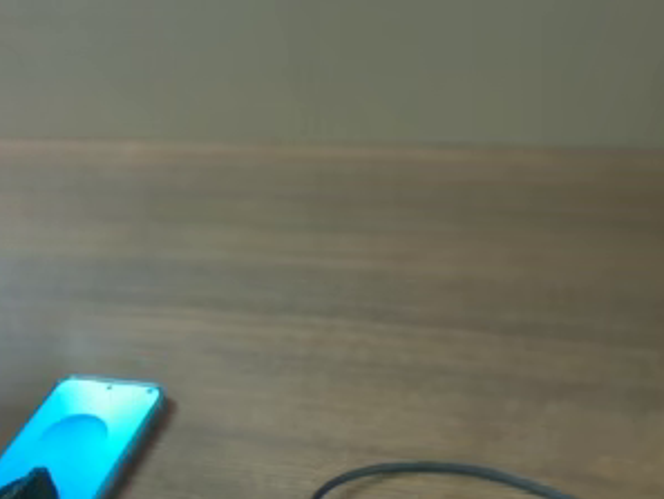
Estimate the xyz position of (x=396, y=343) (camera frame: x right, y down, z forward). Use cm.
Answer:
(4.1, 5.7, 43.9)

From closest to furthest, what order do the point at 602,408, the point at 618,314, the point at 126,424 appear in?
the point at 602,408 < the point at 126,424 < the point at 618,314

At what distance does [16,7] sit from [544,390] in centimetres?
56.3

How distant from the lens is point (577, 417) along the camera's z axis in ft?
1.23

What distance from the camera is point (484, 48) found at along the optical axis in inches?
22.84

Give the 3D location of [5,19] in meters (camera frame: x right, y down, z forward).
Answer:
(-0.288, -0.206, 0.680)

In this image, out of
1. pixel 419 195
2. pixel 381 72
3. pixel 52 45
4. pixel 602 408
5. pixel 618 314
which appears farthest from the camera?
pixel 52 45

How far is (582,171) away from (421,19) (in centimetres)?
18.0

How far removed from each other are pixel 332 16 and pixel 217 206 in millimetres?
181

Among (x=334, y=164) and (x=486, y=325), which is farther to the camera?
(x=334, y=164)

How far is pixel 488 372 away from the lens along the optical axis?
0.41 m

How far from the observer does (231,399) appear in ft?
1.38

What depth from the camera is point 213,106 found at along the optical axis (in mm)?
679

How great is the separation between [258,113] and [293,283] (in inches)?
8.92

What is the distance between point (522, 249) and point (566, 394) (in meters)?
0.14

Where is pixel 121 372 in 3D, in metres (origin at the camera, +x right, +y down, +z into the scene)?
(-0.125, 0.074, 0.452)

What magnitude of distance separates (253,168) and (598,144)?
0.980 ft

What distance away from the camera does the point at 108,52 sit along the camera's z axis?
0.67 meters

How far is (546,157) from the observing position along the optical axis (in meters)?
0.60

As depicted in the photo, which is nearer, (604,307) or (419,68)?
(604,307)

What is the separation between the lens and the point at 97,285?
0.53m

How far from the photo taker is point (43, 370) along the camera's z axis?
462mm
